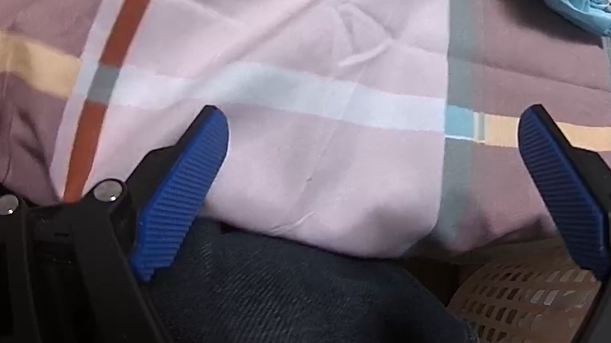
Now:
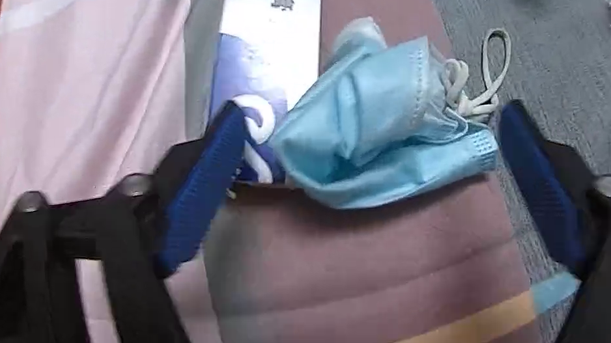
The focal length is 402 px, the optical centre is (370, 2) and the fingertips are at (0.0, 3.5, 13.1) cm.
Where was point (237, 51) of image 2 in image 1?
out of view
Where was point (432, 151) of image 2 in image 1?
[595, 1]
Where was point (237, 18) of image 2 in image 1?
out of view
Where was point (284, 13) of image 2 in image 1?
out of view
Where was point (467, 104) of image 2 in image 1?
out of view
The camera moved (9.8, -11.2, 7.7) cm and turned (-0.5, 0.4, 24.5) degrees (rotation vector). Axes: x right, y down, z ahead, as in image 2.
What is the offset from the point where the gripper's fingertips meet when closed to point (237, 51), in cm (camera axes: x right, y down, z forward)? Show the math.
In image 1: out of view, so can't triangulate
Estimated depth ≈ 14.6 cm
Right of the camera ≈ -5.1 cm
Down from the camera ≈ 1.9 cm
From the fingertips = (right, down, depth) − fingertips = (-5.1, 1.9, 14.6) − (0.0, 3.5, 13.1) = (-5.1, -1.6, 1.5) cm
If I closed now, would that point be between the fingertips? no
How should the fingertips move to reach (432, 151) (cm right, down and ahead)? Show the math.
In image 1: (595, 1)
Lens distortion: too large to triangulate
Estimated depth ≈ 13.7 cm
Right of the camera ≈ 2.2 cm
Down from the camera ≈ 5.4 cm
From the fingertips = (right, down, depth) − fingertips = (2.2, 5.4, 13.7) − (0.0, 3.5, 13.1) = (2.2, 1.9, 0.6) cm
If I closed now, would that point be between the fingertips? no
